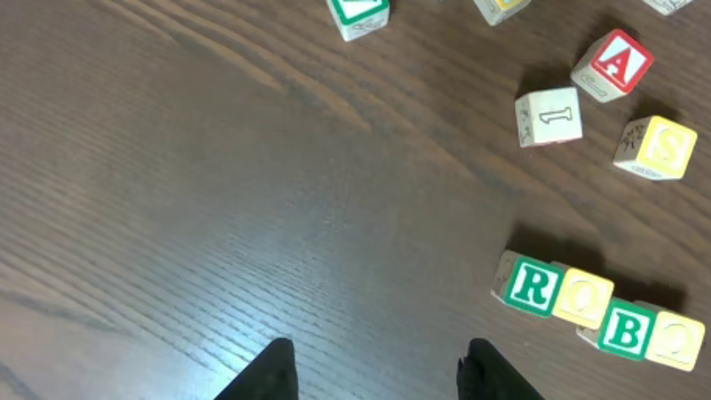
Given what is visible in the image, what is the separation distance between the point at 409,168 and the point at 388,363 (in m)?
0.126

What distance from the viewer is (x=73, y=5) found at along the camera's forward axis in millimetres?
325

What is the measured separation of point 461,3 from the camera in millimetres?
319

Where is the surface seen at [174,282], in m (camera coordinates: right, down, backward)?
(-0.115, 0.053, -0.326)

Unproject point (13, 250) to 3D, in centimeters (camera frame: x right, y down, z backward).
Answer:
(-21.8, 3.2, -32.8)

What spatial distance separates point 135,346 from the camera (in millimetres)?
327

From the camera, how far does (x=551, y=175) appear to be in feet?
1.047

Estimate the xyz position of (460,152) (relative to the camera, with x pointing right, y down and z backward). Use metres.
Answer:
(0.067, -0.030, -0.320)

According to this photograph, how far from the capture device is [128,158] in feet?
1.067

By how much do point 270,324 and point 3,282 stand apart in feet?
0.565

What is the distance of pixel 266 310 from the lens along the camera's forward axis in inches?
12.79

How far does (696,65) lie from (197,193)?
1.092ft

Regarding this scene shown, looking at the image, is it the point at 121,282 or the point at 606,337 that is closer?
the point at 606,337

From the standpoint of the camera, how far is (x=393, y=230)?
32.2cm

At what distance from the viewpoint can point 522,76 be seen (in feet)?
1.045

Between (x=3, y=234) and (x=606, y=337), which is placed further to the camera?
(x=3, y=234)

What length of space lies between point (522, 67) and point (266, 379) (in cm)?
29.3

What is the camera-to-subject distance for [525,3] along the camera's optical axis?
0.305 metres

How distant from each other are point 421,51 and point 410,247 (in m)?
0.125

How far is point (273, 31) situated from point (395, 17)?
0.256 ft
